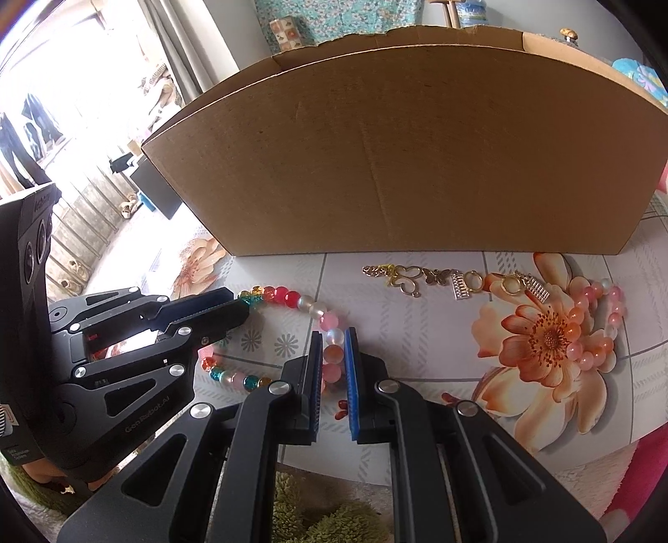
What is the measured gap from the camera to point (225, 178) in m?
0.120

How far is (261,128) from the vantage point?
0.090m

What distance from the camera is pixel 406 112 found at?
0.074 m

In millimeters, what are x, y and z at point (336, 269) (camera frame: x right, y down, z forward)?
(3, -4, 158)

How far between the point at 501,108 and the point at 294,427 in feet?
0.410

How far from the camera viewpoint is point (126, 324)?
112 mm

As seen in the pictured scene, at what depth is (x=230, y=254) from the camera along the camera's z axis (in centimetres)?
19.2

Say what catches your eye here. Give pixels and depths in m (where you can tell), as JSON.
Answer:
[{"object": "pink bead bracelet", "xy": [600, 321]}, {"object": "green fluffy rug", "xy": [326, 517]}, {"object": "round table", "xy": [417, 333], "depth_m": 0.121}, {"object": "gold charm chain", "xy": [438, 280]}, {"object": "tall cardboard box", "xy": [396, 158], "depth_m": 0.093}, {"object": "bead necklace", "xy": [308, 306]}]

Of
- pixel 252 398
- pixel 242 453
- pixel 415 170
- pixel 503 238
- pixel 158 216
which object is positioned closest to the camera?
pixel 242 453

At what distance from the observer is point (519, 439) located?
0.074m

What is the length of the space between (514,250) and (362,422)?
127mm

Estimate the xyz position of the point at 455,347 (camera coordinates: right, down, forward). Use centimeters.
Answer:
(6.0, 3.4, 11.1)

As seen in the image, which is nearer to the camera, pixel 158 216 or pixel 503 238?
pixel 503 238

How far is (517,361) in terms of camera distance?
0.095 metres

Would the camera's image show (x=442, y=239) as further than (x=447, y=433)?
Yes

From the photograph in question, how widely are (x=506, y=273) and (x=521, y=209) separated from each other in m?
0.040

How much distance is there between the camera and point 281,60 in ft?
0.728

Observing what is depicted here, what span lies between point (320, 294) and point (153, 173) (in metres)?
1.516
